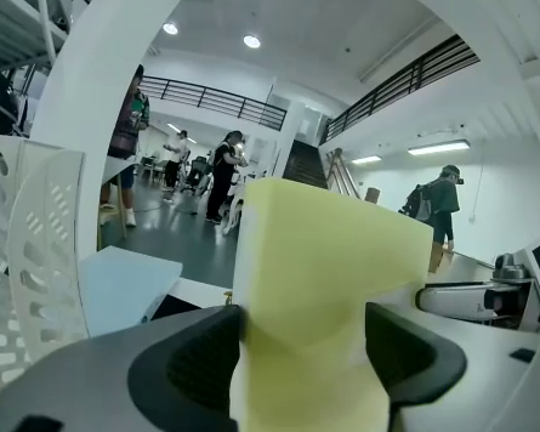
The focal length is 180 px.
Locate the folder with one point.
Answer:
(312, 328)

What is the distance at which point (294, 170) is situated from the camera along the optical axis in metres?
2.424

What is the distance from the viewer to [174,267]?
0.482m

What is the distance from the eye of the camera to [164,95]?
17.880ft

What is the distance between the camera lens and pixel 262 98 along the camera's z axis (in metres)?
5.833

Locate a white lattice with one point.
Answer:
[1, 254]

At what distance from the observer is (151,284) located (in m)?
0.381

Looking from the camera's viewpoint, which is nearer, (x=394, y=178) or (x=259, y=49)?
(x=394, y=178)

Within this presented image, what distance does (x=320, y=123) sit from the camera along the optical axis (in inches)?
245.31

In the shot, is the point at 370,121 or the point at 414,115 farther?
the point at 370,121

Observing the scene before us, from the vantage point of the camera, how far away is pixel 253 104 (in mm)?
5766

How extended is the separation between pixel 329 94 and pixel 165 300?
23.536ft

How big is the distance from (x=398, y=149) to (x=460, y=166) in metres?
1.576

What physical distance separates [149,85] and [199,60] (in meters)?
1.950

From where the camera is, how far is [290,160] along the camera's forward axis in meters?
2.391

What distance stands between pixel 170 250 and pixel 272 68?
6.648 metres

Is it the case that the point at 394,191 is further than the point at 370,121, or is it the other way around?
the point at 394,191

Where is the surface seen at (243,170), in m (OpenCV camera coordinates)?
(-0.910, -1.512, 6.077)

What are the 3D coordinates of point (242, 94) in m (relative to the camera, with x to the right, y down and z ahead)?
(-1.084, -4.200, 5.730)
